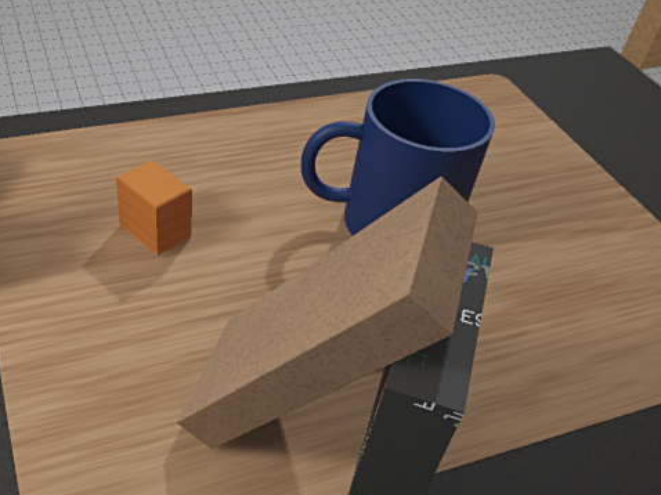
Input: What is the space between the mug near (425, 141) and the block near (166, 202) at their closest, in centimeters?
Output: 7.5
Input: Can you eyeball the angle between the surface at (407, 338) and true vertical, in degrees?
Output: 0
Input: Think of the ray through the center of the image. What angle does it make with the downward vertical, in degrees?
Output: 48
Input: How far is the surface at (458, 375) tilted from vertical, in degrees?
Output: 90
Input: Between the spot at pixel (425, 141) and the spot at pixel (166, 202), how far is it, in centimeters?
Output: 19.1
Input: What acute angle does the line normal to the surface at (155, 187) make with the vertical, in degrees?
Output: 0
